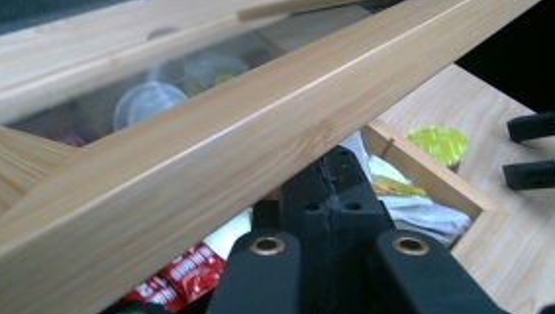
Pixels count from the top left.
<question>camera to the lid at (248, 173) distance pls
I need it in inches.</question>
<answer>It's about 3.0 in away.</answer>
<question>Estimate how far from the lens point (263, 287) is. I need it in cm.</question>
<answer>Roughly 6.2 cm.</answer>
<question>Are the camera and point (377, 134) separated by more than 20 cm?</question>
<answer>yep</answer>
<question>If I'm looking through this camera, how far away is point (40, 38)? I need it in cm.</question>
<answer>The camera is 39.0 cm from point (40, 38).</answer>
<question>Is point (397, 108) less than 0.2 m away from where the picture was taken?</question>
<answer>nope</answer>
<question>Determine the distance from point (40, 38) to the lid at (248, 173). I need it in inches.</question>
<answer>15.7 in</answer>
